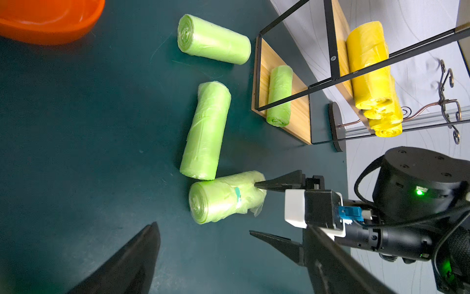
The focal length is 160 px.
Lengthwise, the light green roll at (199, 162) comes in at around 14 centimeters.
